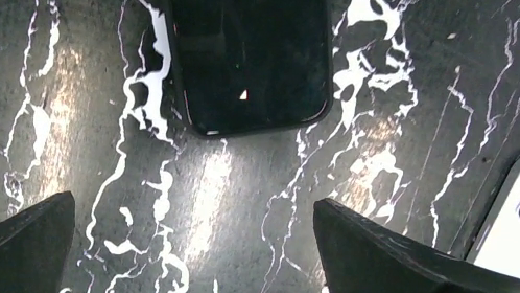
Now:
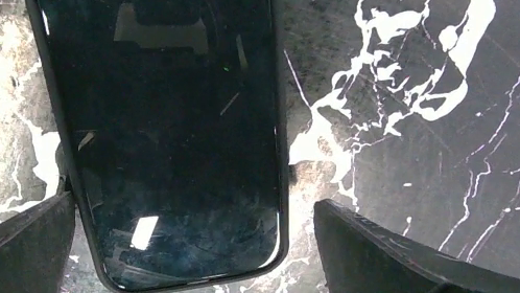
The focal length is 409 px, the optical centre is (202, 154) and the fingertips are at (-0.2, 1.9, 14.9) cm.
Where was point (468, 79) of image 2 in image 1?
out of view
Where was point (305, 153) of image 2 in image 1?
[360, 14]
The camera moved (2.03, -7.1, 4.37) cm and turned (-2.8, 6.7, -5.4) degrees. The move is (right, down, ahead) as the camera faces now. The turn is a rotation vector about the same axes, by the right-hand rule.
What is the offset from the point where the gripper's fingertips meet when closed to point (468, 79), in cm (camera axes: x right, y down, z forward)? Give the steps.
Same point in image 1: out of view, so can't triangulate
Depth ≈ 15.6 cm
Right of the camera ≈ 10.3 cm
Down from the camera ≈ -2.9 cm
From the fingertips = (right, down, depth) − fingertips = (10.3, -2.9, 15.6) − (-0.2, 1.9, 14.9) = (10.5, -4.8, 0.7) cm
Between the fingers? no
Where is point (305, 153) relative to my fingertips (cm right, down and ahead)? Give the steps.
Same point in image 1: (360, 14)
Lens distortion: small
With the camera's turn undone = (360, 14) rotated by (2.8, -6.7, 5.4) degrees = (322, 10)
Parallax in y = 10 − 153 = -143 px
Pixels from centre = 10 − 154 = -144 px
Depth = (focal length × move down − pixels from centre × move ahead) / parallax = (409 × (-7.1) − (-144) × 4.37) / (-143) = (-2903.9 − (-629.28)) / (-143) = -2274.62 / (-143) = 15.9 cm
Right of the camera = (x − centre x) × depth / focal length = (305 − 202) × 15.9 / 409 = 4.0 cm
Down from the camera = (y − centre y) × depth / focal length = (153 − 154) × 15.9 / 409 = 0.0 cm
From the fingertips = (right, down, depth) − fingertips = (4.0, 0.0, 15.9) − (-0.2, 1.9, 14.9) = (4.2, -1.9, 1.0) cm
Between the fingers? no
